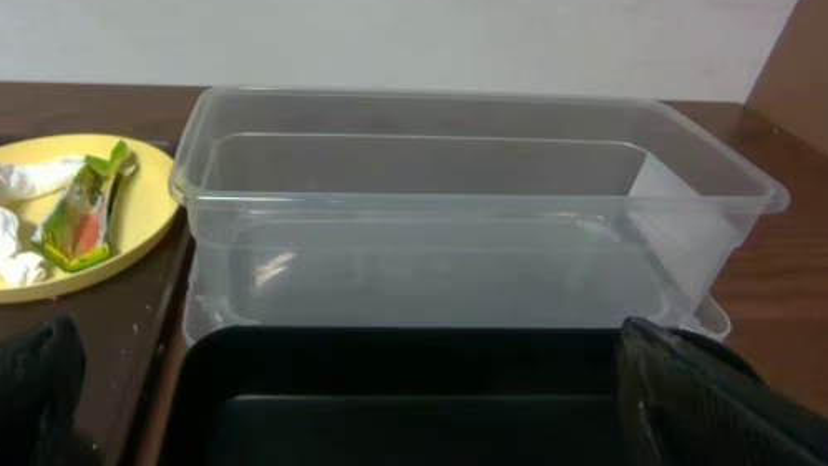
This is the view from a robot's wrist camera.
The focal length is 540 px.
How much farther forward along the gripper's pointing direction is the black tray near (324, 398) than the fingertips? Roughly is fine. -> Approximately 13cm
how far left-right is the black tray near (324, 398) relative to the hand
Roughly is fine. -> Left 1cm
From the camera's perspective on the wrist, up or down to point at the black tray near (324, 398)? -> Down
